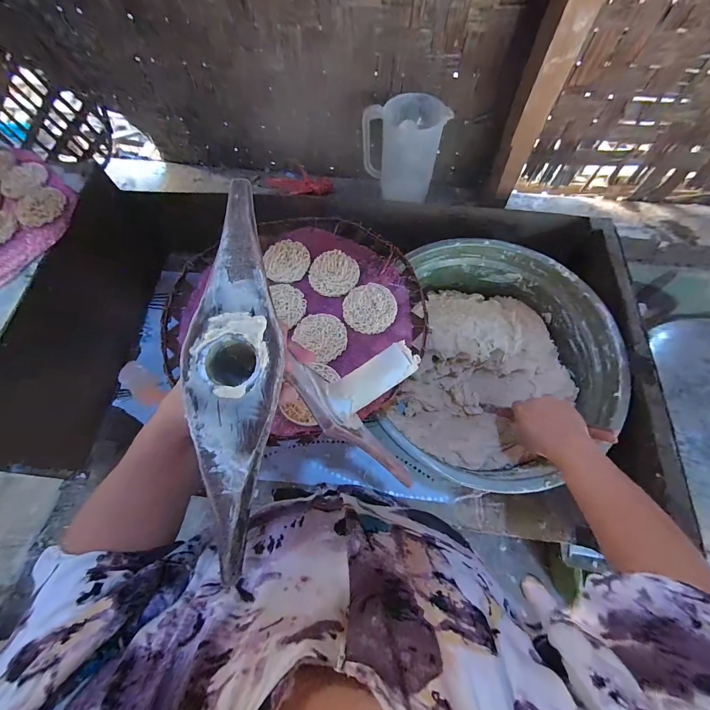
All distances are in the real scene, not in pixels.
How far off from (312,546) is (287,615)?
0.061 m

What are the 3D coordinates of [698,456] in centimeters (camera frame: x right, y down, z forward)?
(53.7, 16.1, 51.7)

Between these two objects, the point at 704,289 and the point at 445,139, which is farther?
the point at 704,289

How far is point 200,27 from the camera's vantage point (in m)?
0.549

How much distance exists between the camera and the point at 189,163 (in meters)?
0.802

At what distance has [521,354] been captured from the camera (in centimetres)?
58.0

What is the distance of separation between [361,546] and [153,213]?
82.9 cm

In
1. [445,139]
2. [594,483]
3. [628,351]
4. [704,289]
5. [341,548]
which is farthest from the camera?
[704,289]

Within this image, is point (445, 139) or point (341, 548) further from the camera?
point (445, 139)

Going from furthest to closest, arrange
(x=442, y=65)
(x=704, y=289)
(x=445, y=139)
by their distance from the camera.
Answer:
(x=704, y=289)
(x=445, y=139)
(x=442, y=65)

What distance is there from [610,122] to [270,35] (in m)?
0.618

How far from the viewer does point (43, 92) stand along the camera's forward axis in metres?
0.641

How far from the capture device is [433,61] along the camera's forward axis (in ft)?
1.802

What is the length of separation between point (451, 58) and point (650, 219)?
54.3 centimetres

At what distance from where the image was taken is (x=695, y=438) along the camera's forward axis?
523 mm

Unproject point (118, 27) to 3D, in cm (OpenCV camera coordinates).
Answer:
(-41.0, -56.3, 56.2)

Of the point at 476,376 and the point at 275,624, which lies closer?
the point at 275,624

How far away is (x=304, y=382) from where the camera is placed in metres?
0.282

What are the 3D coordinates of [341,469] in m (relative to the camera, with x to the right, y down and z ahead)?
(-0.027, 0.214, 0.602)

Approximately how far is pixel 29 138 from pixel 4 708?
1063 mm

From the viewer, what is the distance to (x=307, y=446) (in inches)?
24.39

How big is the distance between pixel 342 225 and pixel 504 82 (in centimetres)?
36.0

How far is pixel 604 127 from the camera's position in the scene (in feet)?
2.023
